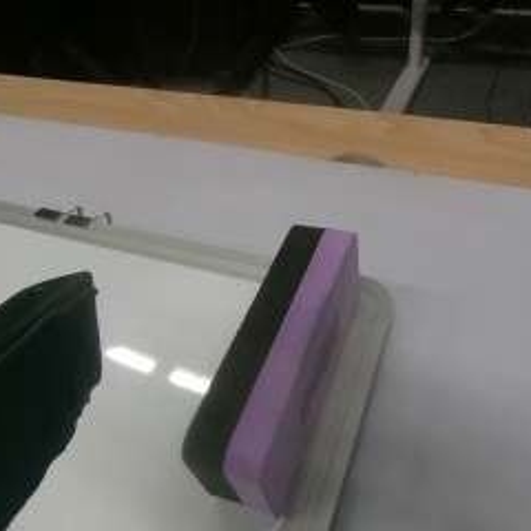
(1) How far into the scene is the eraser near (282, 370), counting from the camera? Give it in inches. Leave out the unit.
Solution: 6.4
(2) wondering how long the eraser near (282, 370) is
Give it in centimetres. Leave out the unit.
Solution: 11.0
